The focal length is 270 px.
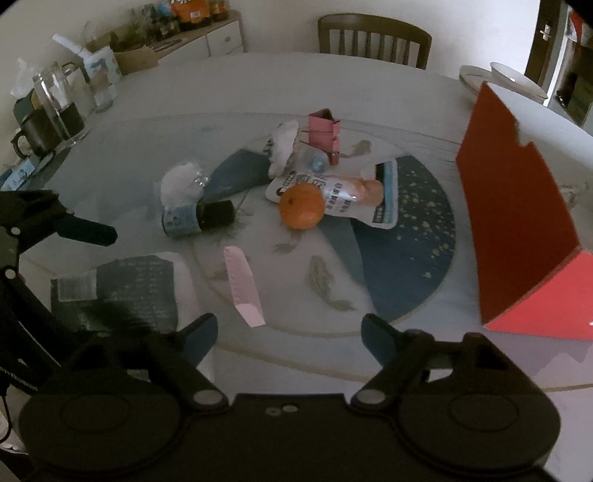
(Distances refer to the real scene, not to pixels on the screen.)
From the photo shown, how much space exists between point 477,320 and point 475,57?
121.5 cm

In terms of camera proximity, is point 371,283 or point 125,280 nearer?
point 125,280

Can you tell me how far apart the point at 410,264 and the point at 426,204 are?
0.239ft

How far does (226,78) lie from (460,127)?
0.41m

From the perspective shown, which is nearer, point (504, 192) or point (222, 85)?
point (504, 192)

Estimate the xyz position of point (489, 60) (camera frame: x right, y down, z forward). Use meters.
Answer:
(0.841, -0.813, 0.714)

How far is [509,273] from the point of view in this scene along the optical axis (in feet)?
0.46

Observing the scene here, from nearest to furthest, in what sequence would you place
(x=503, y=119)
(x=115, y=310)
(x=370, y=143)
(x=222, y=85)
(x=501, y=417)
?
(x=501, y=417) < (x=115, y=310) < (x=503, y=119) < (x=370, y=143) < (x=222, y=85)

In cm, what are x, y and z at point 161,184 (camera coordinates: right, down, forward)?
(-14.1, -7.4, 27.1)

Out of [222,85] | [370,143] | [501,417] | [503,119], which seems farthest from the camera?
[222,85]

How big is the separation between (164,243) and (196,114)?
238mm

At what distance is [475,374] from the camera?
0.181 ft

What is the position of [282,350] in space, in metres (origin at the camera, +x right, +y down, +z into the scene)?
(-0.005, 0.064, 0.174)

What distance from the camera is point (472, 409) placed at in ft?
0.14

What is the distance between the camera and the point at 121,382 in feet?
0.17

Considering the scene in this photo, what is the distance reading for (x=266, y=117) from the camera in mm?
333

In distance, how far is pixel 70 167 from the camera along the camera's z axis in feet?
1.11

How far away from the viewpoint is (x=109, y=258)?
0.23 metres

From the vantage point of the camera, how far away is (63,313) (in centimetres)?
12.7

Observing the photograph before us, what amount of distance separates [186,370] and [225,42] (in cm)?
122.0

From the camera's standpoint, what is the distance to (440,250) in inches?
8.13

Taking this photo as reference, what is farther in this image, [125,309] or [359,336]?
[359,336]

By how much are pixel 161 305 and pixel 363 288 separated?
136mm
